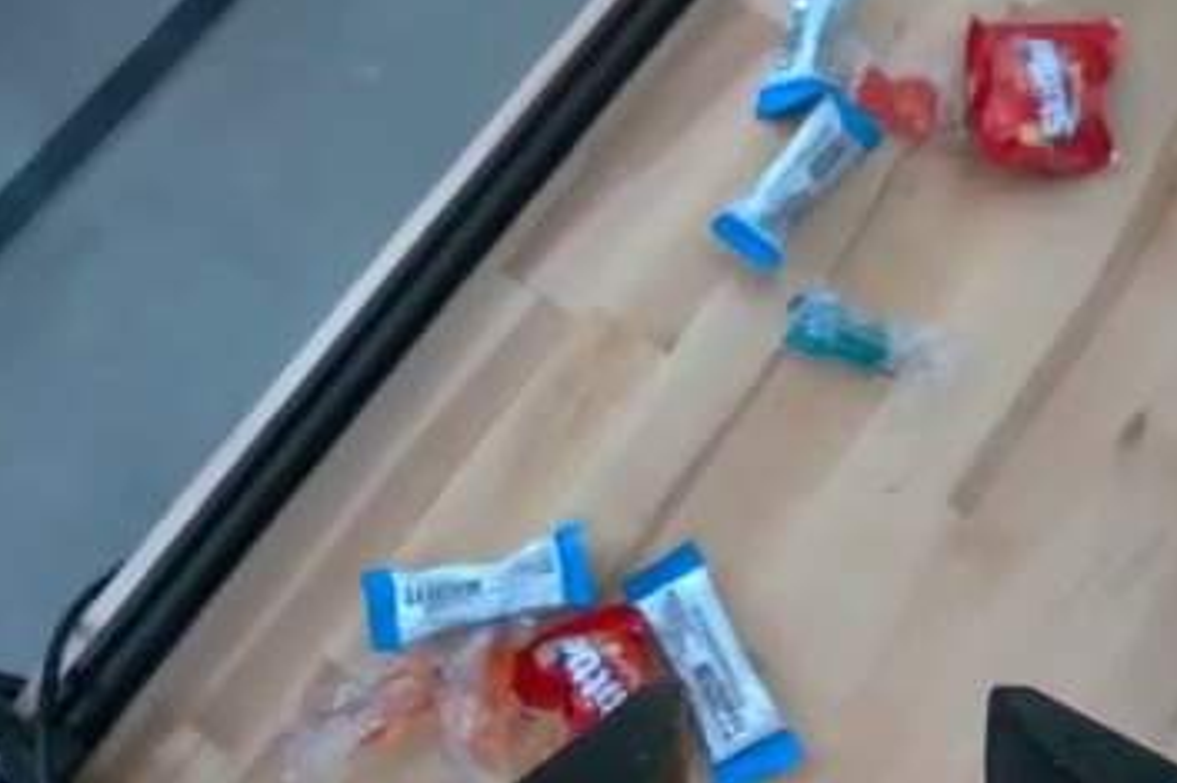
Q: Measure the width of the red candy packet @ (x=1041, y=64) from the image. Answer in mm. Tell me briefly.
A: The physical width of the red candy packet @ (x=1041, y=64) comes out to 59 mm.
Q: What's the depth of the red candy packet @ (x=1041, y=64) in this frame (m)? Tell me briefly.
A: Seen from the camera, the red candy packet @ (x=1041, y=64) lies at a depth of 0.466 m.
